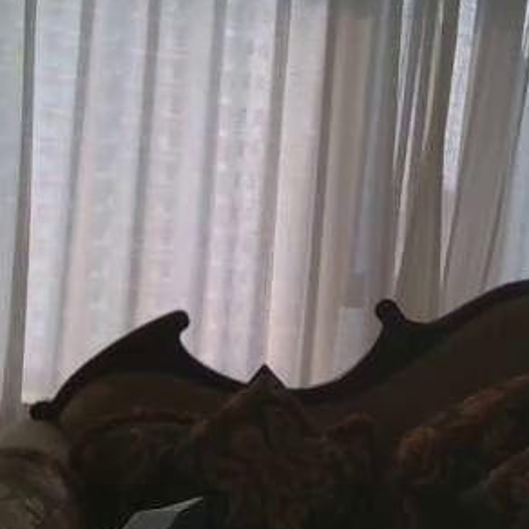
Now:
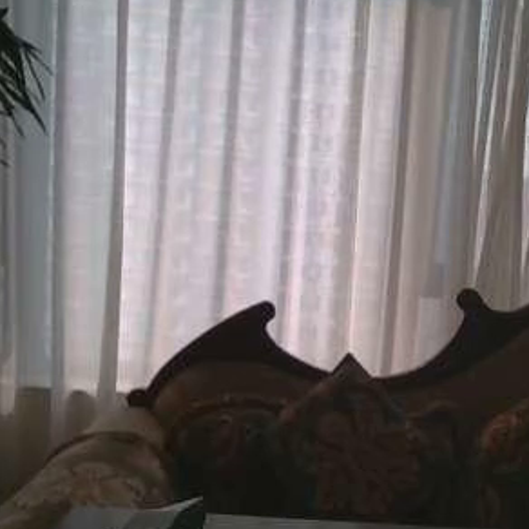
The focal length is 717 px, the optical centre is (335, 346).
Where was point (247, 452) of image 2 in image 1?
[157, 467]
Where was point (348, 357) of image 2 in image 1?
[264, 369]
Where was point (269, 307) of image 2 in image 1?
[182, 316]
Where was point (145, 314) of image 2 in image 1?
[54, 321]
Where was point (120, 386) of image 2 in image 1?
[26, 397]
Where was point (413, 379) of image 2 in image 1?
[331, 391]
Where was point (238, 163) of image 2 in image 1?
[153, 167]
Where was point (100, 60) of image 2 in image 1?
[6, 54]
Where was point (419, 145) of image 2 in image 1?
[339, 154]
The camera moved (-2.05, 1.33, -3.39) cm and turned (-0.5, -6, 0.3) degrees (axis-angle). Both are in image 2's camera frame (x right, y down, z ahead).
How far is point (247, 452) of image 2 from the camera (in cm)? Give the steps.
In image 1: (157, 467)
Lens distortion: small
Corrected for the turn = (157, 467) rotated by (0.5, 6, -0.3) degrees = (236, 459)
Disparity in x = 236 - 247 = -11 px
Pixels from centre = 236 - 335 = -99 px
Depth = (focal length * move right - pixels from centre * move ahead) / disparity = (717 * (-2.05) - (-99) * (-3.39)) / (-11) = (-1469.85 - 335.61) / (-11) = -1805.46 / (-11) = 164.1 cm
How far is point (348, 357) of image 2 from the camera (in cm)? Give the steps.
In image 1: (264, 369)
Lens distortion: small
Corrected for the turn = (264, 369) rotated by (0.5, 6, -0.3) degrees = (339, 363)
Disparity in x = 339 - 348 = -9 px, too small to triangulate
Estimated depth ≈ 173.9 cm
